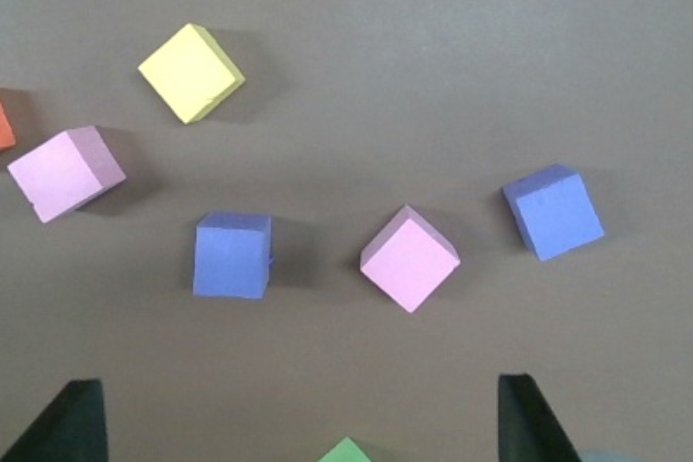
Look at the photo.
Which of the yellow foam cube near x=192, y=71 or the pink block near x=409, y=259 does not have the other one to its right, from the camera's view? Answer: the pink block
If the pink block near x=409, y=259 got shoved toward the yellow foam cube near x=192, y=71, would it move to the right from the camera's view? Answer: no
